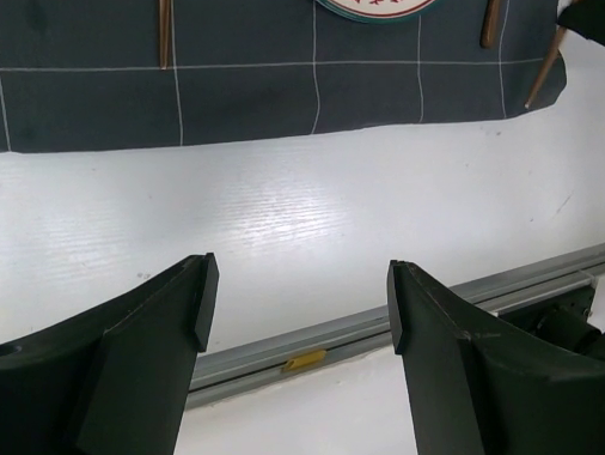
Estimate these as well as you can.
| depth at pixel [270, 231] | 15 inches |
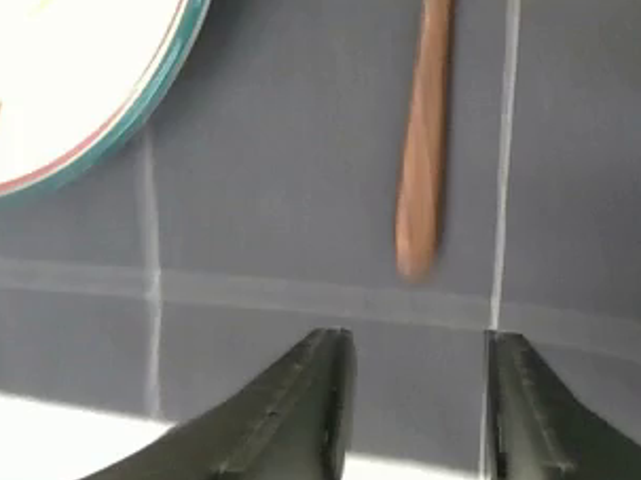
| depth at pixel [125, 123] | 9 inches |
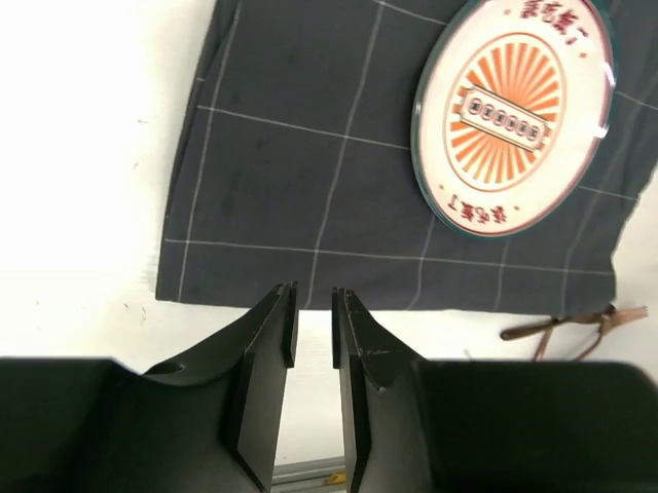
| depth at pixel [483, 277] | 15 inches |
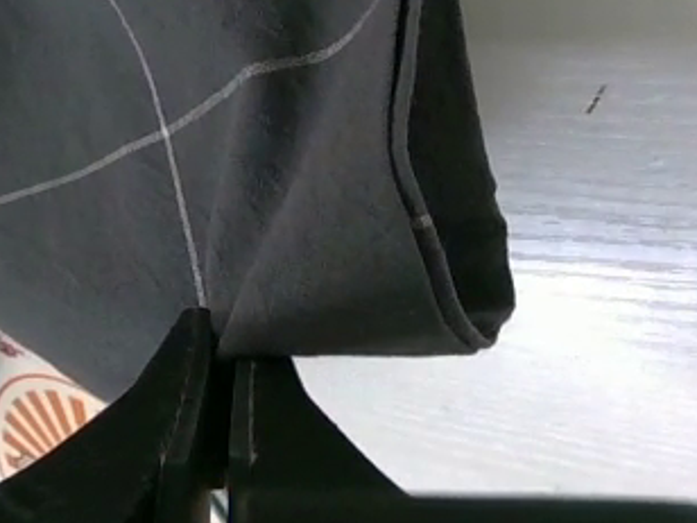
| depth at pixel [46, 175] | 9 inches |
